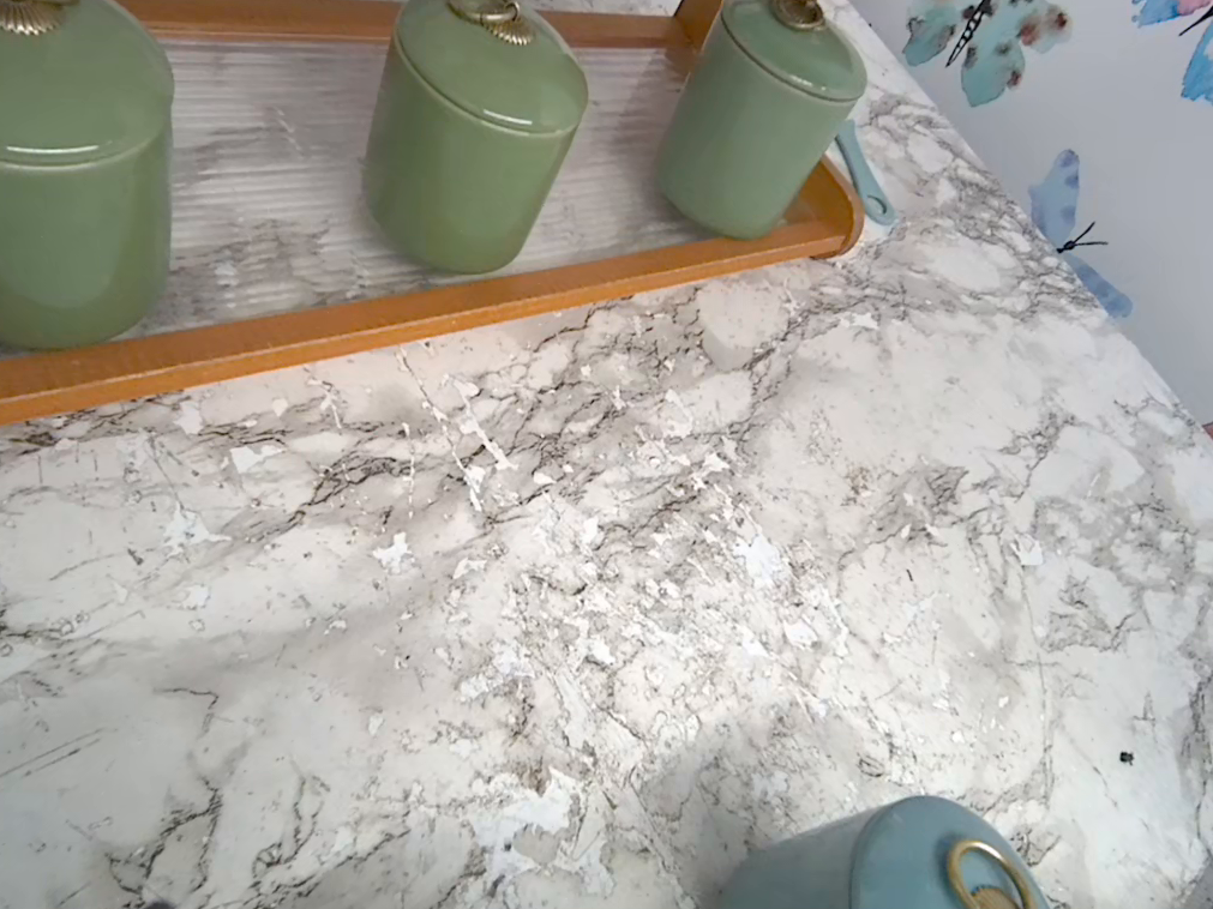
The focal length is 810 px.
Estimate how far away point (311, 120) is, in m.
0.370
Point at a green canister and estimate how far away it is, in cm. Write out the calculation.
Pixel: (776, 83)
Edges: (693, 73), (823, 152)
Apparent size = sqrt((823 - 693)**2 + (152 - 73)**2) = 152 px
Real size ~ 7.3 cm
Depth = focal length * real size / apparent size = 810 * 7.3 / 152 = 38.9 cm
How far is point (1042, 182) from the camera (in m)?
0.710
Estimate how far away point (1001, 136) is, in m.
0.726
